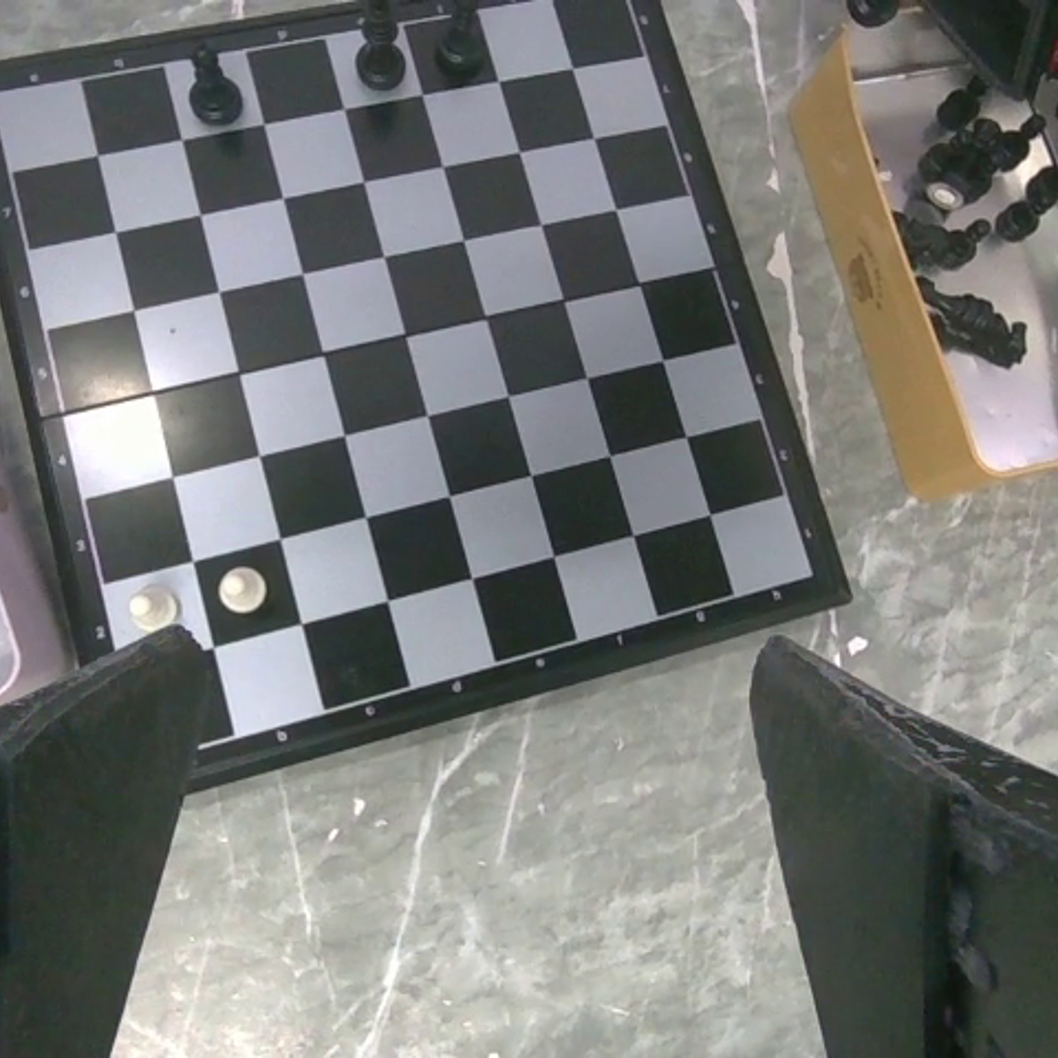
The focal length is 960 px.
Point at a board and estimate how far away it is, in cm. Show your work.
Position in the image: (395, 358)
Endpoints: (36, 441), (737, 245)
Apparent span = √((737 - 36)² + (441 - 245)²) = 728 px
Physical span ≈ 27.9 cm
Distance from the camera = focal length · physical span / apparent span = 960 · 27.9 / 728 = 36.8 cm
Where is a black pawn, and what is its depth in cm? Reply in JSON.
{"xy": [214, 89], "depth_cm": 35.6}
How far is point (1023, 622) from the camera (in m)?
0.394
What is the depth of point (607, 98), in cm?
38.8
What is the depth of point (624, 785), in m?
0.363
